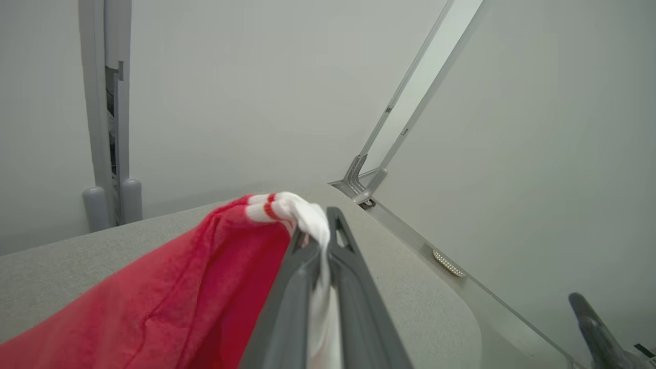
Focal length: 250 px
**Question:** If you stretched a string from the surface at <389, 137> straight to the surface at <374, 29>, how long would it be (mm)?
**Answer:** 522

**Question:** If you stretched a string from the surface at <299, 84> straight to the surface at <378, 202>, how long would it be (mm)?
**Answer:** 728

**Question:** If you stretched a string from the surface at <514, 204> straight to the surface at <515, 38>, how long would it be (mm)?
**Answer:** 547

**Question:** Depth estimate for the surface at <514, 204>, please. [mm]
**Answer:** 849

